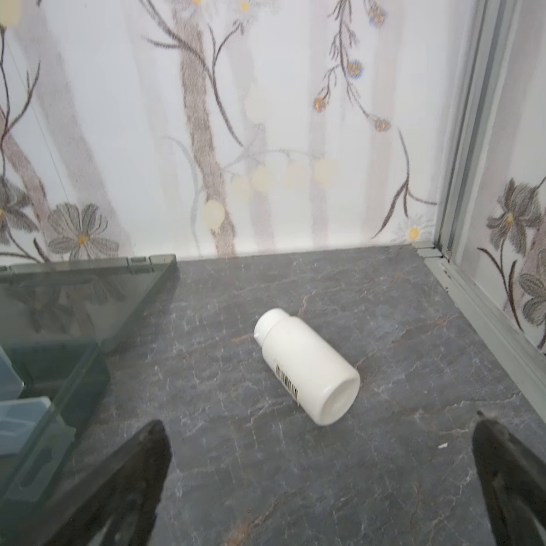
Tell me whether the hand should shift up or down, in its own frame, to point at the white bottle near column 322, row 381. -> For pointing at the white bottle near column 322, row 381, the required vertical shift in gripper coordinates is down.
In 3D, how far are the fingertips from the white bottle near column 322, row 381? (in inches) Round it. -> The fingertips are 6 in from the white bottle near column 322, row 381.
